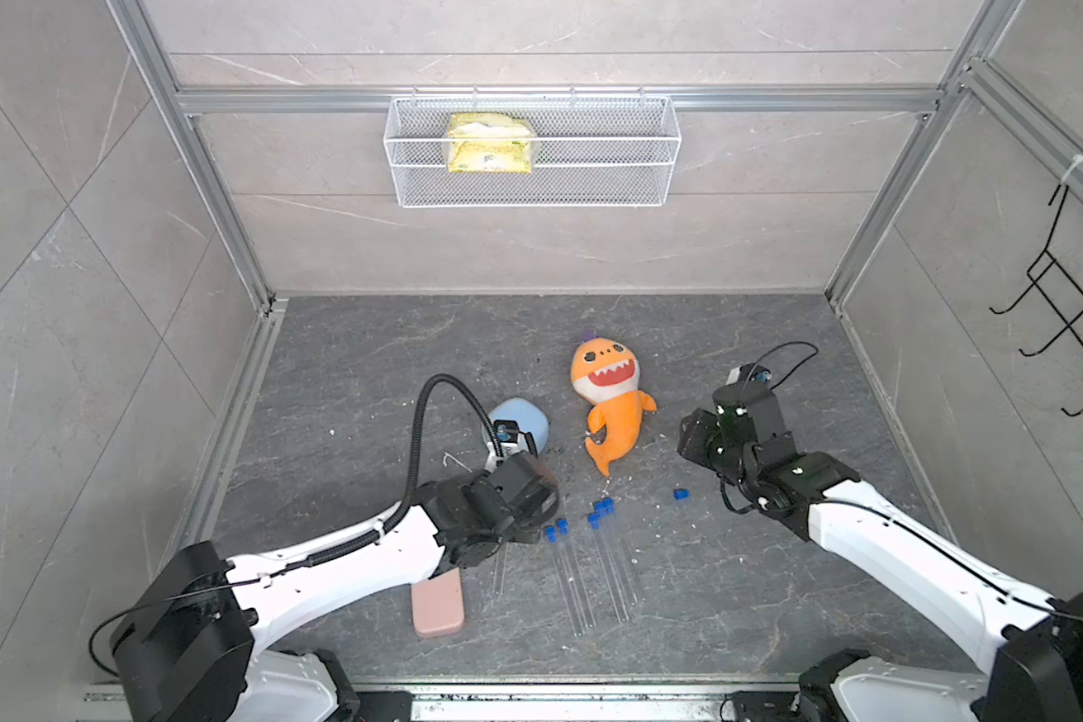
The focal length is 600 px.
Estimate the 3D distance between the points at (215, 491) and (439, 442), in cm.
37.3
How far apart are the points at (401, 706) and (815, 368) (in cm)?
89.1
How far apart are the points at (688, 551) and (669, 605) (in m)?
0.087
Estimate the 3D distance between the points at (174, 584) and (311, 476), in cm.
55.0
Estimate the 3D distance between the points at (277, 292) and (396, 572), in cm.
89.7
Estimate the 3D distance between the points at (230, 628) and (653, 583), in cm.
61.7
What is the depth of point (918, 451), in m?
1.059
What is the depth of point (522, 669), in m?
0.798
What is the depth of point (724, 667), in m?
0.799
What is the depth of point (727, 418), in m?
0.668
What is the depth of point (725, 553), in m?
0.898
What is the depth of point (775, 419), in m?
0.646
